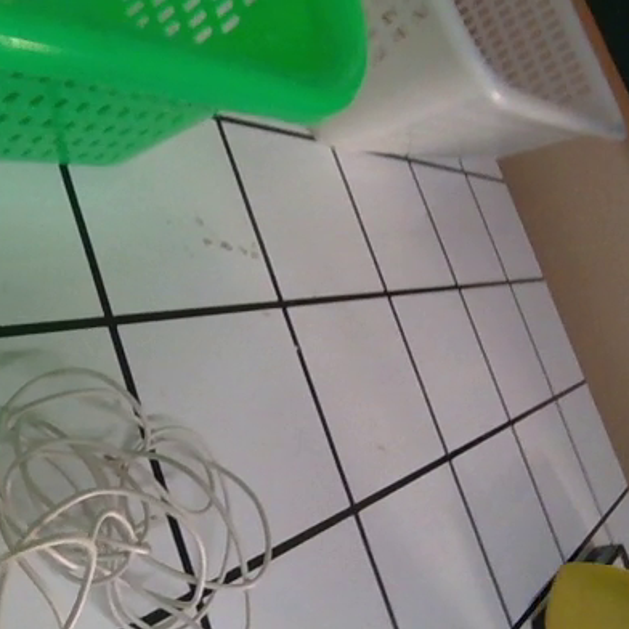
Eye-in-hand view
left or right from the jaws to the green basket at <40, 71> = Left
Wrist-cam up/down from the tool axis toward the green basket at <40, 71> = Up
